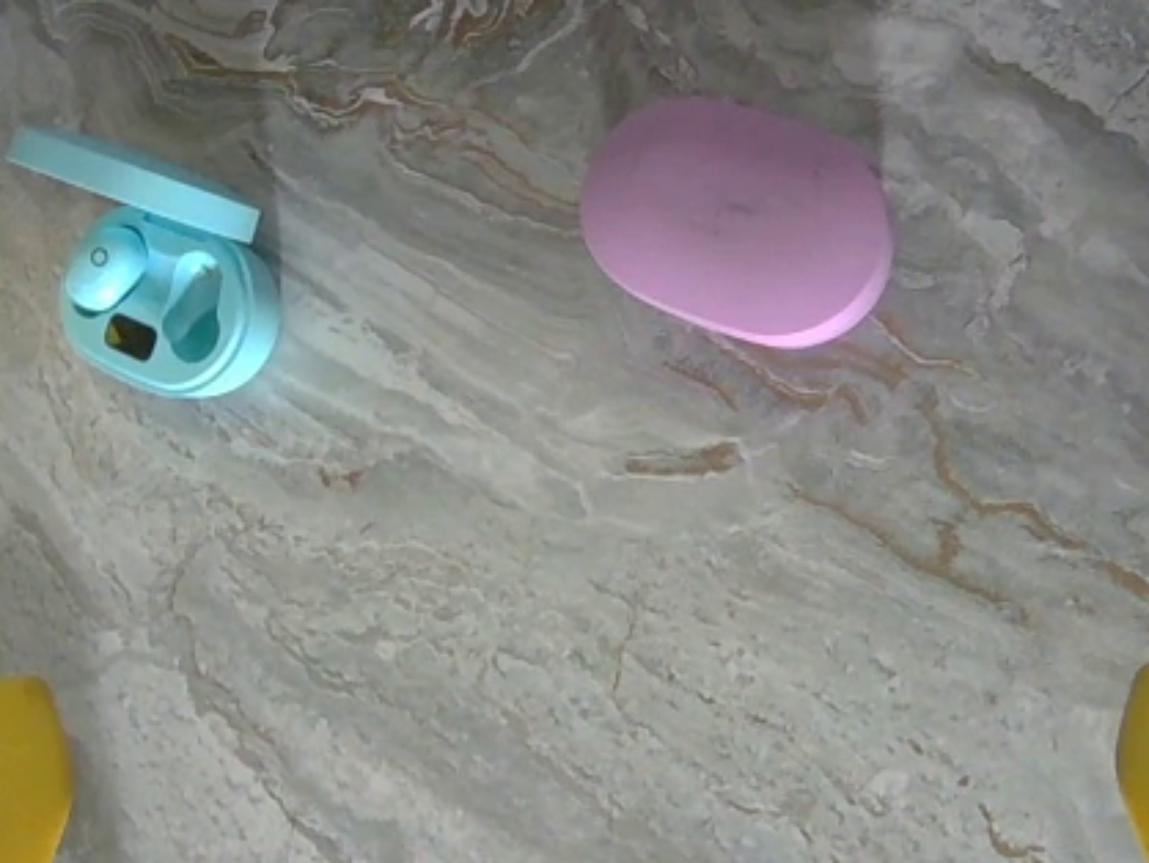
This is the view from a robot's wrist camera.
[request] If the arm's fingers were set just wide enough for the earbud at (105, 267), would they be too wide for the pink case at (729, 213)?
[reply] no
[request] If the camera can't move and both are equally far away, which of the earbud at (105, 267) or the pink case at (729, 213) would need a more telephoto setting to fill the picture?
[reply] the earbud
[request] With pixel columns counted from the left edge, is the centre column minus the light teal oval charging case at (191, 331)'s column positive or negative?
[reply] positive
